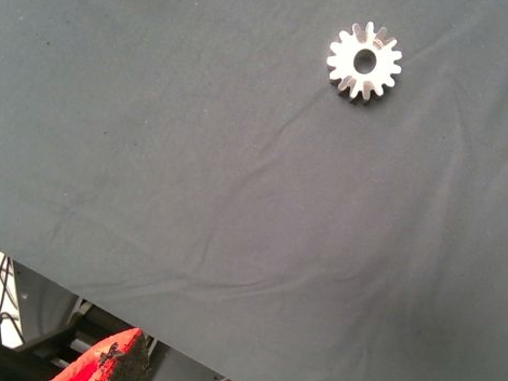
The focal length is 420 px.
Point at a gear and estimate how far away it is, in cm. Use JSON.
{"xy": [362, 59], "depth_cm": 29.6}
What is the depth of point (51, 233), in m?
0.349
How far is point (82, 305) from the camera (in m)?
0.937
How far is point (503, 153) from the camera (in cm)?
32.6
